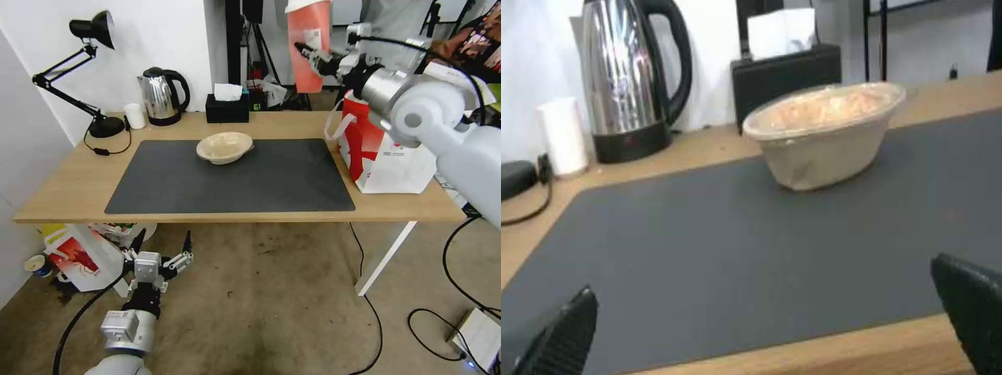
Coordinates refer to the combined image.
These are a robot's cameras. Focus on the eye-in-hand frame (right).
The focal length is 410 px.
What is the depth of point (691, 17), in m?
0.82
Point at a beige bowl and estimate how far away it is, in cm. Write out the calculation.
Position in the image: (825, 133)
Edge pixels: (763, 156), (900, 107)
Span in pixels = sqrt((900 - 763)^2 + (156 - 107)^2) = 145 px
Physical span: about 15.7 cm
Depth = focal length * physical span / span in pixels = 410 * 15.7 / 145 = 44.4 cm
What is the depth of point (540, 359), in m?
0.09
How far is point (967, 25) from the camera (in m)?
2.60
